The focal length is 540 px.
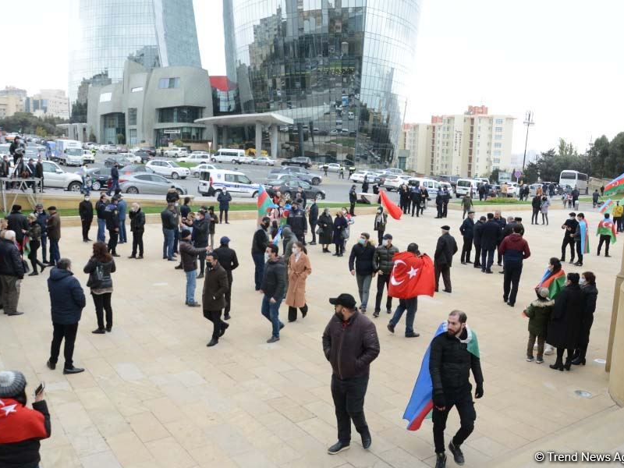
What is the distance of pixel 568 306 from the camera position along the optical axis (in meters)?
8.06

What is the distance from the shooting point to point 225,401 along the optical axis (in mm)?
6774

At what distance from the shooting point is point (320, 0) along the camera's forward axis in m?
79.4

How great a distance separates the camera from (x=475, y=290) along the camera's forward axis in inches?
529

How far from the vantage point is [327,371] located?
7878 millimetres

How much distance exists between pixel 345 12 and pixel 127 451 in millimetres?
82682

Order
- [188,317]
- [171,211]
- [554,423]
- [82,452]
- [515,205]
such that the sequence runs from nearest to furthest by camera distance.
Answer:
[82,452] → [554,423] → [188,317] → [171,211] → [515,205]

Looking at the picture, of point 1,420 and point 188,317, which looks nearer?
point 1,420

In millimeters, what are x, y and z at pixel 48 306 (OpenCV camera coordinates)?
(-5267, 1444, 10681)

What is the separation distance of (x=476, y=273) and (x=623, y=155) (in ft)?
196

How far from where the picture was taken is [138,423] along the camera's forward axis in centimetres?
611

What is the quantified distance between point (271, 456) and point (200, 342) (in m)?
3.77

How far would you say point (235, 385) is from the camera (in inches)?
286

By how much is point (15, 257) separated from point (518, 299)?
35.3 feet

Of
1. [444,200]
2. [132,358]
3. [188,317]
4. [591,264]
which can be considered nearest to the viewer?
[132,358]

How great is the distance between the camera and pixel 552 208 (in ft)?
134

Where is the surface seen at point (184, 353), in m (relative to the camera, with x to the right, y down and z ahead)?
(-2.01, 1.88, 8.43)

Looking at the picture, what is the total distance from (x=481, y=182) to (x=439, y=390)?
48200mm

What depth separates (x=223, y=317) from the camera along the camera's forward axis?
10140 millimetres

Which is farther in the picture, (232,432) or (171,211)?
(171,211)

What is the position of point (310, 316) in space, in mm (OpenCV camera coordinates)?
(-24, 1649, 10750)

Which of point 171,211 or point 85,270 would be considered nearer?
point 85,270

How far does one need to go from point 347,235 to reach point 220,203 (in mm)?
7077
